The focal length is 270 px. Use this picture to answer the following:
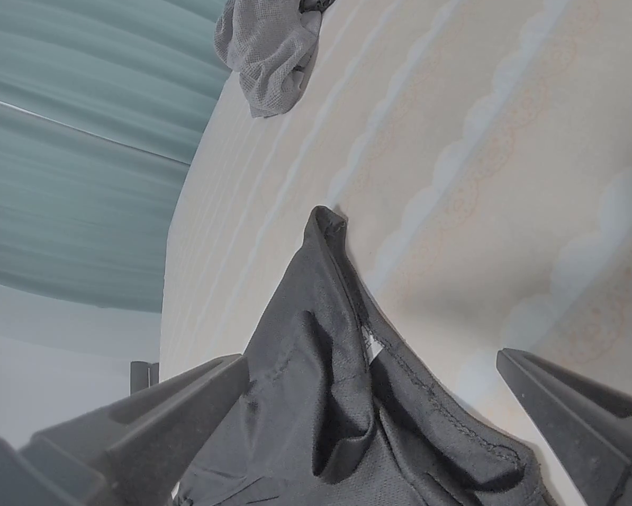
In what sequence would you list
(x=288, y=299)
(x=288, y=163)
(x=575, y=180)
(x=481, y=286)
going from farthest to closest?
(x=288, y=163) → (x=288, y=299) → (x=481, y=286) → (x=575, y=180)

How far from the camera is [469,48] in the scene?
0.11m

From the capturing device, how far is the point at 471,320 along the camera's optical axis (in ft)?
0.34

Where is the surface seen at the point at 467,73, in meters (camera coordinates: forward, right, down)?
(0.114, 0.079, -0.097)

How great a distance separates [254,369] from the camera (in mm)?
239

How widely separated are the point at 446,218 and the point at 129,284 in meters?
2.55

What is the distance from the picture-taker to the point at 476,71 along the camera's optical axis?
0.11m

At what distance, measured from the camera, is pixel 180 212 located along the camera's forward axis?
1196 millimetres

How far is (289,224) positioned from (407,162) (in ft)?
0.43

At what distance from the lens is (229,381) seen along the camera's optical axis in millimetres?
89

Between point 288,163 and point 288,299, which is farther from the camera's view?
point 288,163

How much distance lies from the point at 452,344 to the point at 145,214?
2017 mm

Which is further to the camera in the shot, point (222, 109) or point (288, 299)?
point (222, 109)

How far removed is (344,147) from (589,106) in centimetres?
16.0

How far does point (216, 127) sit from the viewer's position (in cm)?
85.4

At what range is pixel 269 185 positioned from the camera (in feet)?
1.01

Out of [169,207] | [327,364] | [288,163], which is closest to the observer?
[327,364]

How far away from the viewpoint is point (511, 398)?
3.25 inches

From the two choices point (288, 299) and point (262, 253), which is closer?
point (288, 299)

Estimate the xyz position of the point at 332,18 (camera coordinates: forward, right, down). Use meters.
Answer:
(0.279, 0.009, -0.299)

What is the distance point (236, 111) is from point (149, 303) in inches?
90.14

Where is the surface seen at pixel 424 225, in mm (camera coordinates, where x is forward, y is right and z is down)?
(130, 54, -13)

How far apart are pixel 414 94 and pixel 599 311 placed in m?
0.15
